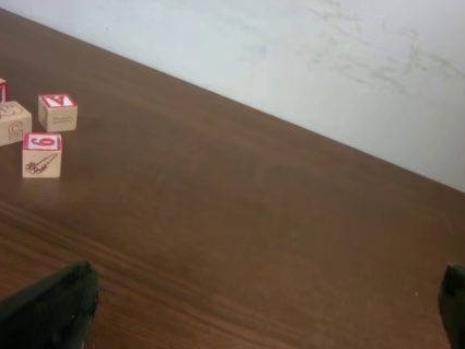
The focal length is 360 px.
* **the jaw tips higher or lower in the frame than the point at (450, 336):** higher
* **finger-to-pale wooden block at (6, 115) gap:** 351 millimetres
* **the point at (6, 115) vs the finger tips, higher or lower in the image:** higher
